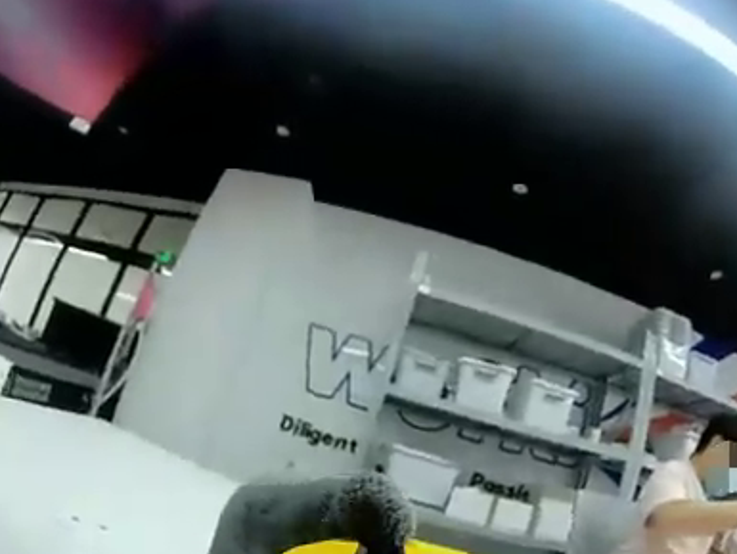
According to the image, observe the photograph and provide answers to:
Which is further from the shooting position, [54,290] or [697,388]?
[54,290]

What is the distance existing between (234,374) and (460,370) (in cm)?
149.6

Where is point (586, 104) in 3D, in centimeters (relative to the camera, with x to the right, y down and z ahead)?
(111.5, -96.0, 177.6)

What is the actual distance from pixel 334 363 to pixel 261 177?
1602 mm

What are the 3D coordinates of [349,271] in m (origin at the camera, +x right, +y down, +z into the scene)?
(-0.136, -0.042, 2.937)

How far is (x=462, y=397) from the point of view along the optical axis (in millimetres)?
1956

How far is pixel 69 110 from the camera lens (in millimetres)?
422

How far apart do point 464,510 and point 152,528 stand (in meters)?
1.927

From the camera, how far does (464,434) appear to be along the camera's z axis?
8.056ft

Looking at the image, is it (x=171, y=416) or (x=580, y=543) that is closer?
(x=580, y=543)

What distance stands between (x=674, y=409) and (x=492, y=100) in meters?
2.627

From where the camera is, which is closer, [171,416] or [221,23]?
[221,23]

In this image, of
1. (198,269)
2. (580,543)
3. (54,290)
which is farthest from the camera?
(54,290)

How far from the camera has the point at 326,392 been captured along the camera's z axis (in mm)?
2588

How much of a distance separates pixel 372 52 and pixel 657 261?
7.971 ft

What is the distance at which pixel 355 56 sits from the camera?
80.10 inches

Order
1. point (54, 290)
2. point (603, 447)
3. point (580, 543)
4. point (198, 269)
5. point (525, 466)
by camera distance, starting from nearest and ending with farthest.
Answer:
1. point (580, 543)
2. point (603, 447)
3. point (525, 466)
4. point (198, 269)
5. point (54, 290)

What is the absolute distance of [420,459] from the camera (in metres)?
2.022

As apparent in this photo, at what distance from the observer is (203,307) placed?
2.699 m

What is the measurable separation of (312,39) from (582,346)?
7.554ft

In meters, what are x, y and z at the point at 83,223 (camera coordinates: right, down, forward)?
(-3.275, -0.793, 3.856)

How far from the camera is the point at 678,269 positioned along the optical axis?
8.082 ft

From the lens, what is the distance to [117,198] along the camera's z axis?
3939 millimetres
